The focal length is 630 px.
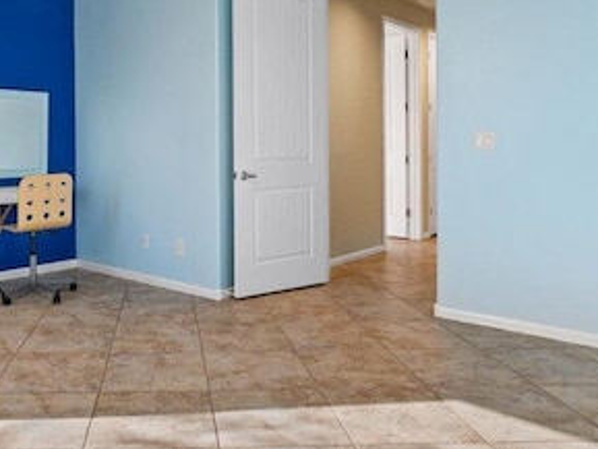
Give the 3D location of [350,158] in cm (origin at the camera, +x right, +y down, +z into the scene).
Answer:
(46, -65, 617)

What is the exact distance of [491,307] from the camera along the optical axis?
4094mm

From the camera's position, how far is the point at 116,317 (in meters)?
3.98

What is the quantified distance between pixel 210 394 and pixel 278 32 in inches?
110

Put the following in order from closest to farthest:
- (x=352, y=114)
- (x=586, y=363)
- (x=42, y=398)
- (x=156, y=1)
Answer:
(x=42, y=398) < (x=586, y=363) < (x=156, y=1) < (x=352, y=114)

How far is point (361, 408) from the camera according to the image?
2782 millimetres

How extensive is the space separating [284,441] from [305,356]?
1.00 metres

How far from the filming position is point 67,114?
17.4 feet

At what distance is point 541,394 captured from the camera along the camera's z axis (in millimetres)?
3058

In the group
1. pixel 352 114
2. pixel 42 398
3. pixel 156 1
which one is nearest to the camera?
pixel 42 398

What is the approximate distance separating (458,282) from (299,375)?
1.48 m

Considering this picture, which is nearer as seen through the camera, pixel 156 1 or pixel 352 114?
pixel 156 1

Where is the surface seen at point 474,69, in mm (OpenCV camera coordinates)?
(1037, -957, 3996)

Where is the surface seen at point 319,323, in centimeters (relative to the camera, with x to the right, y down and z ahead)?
(10, 60, 407)

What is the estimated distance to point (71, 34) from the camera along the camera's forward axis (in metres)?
5.28

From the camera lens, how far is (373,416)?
2705 mm

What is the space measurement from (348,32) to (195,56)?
79.4 inches

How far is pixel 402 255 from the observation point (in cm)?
666

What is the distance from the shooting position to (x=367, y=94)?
6353 millimetres

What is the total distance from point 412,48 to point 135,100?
3847 millimetres

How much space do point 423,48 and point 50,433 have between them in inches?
258

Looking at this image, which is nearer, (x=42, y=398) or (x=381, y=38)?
(x=42, y=398)

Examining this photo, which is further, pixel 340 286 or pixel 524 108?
pixel 340 286
